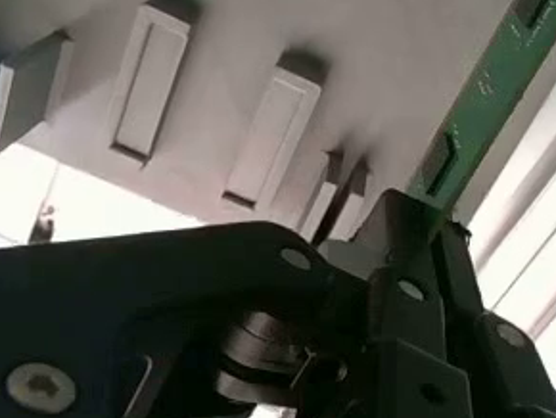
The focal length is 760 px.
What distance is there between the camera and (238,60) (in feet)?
0.896

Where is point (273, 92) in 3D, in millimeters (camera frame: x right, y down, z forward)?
(-1, -39, 267)

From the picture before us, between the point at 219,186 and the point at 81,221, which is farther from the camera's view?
the point at 81,221

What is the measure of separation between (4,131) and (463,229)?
164mm

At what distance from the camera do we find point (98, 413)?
0.076 m

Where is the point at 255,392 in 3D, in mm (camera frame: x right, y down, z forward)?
(-3, 27, 113)

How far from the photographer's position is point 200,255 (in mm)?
108

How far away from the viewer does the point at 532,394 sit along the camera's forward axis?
0.363 ft

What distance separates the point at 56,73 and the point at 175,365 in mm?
202

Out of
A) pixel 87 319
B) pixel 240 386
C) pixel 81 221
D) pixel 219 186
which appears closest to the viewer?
pixel 87 319

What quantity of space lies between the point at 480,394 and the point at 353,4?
17.5cm

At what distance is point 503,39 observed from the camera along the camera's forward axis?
0.537ft

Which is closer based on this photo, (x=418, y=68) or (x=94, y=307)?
(x=94, y=307)

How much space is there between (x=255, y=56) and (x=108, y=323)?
0.640 feet

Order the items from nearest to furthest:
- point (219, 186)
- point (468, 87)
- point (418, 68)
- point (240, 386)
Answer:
point (240, 386) → point (468, 87) → point (418, 68) → point (219, 186)

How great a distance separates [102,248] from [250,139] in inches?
7.06

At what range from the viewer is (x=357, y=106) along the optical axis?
274mm

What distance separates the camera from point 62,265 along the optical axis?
0.308ft

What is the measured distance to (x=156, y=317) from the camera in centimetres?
9.5

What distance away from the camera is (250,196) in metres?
0.286

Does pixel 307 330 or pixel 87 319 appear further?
pixel 307 330

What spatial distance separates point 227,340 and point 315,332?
1.4 cm

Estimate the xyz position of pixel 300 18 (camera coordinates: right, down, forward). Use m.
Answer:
(0.008, -0.064, 0.264)
